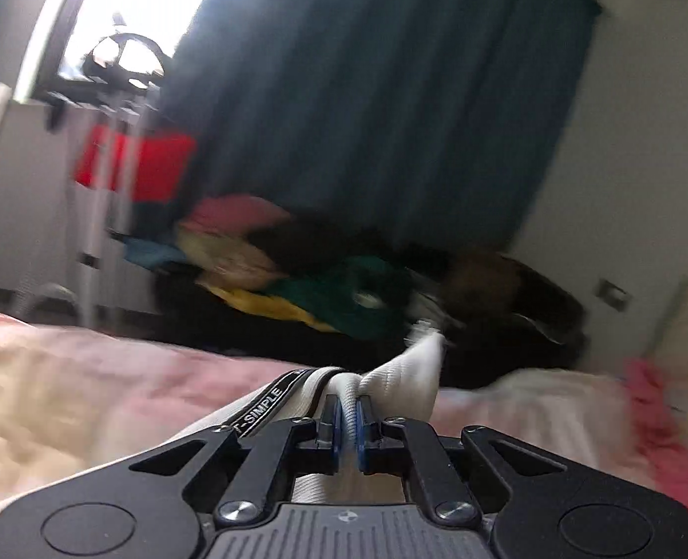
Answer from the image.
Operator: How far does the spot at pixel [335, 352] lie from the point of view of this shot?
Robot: 0.937 meters.
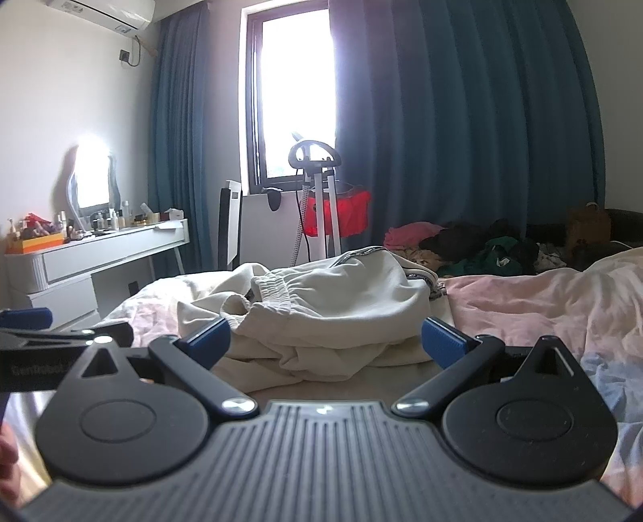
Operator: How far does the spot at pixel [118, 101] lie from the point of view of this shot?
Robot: 1.449 meters.
